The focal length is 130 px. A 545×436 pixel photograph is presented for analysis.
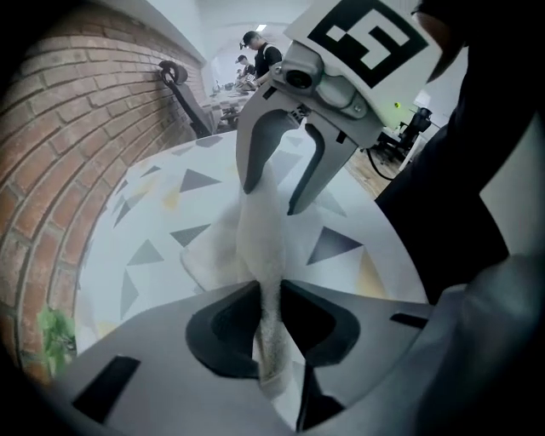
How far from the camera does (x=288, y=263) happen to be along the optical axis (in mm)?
135

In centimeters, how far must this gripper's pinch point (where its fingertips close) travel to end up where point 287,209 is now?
9.6

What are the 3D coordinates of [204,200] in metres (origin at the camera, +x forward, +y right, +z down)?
(0.191, -0.104, -0.029)

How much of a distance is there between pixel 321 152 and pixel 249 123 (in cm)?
7.0

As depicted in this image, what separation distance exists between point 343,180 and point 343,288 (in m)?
0.184

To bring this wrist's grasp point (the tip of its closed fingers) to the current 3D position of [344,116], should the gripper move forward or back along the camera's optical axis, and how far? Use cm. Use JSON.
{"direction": "back", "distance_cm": 3.4}

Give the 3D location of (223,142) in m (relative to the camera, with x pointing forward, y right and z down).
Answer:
(0.310, -0.126, -0.208)

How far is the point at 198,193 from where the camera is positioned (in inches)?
7.90

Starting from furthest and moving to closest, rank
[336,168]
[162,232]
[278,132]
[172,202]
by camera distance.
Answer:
[172,202]
[162,232]
[278,132]
[336,168]

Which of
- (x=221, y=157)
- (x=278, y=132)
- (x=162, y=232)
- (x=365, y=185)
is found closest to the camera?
(x=278, y=132)

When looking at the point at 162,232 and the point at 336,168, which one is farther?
the point at 162,232

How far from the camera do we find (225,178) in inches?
8.63

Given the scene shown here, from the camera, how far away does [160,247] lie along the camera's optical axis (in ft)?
0.477

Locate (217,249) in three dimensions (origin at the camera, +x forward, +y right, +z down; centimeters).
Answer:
(14.4, -6.2, 3.8)

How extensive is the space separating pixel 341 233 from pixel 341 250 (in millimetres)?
24

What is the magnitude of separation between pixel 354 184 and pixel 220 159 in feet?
0.916

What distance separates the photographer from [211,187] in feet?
0.680

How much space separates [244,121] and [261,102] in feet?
0.076

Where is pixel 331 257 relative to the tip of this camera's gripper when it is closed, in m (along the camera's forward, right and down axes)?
(0.027, 0.064, -0.008)

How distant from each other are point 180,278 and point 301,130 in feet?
1.474

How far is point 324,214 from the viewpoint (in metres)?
0.171

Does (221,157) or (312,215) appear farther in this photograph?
(221,157)

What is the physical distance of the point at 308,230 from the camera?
157 millimetres

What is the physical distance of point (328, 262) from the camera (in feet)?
0.440

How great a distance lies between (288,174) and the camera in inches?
8.57

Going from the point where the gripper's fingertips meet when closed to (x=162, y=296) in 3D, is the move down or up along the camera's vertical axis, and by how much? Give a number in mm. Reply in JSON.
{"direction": "down", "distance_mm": 38}

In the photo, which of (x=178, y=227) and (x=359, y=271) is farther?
(x=178, y=227)
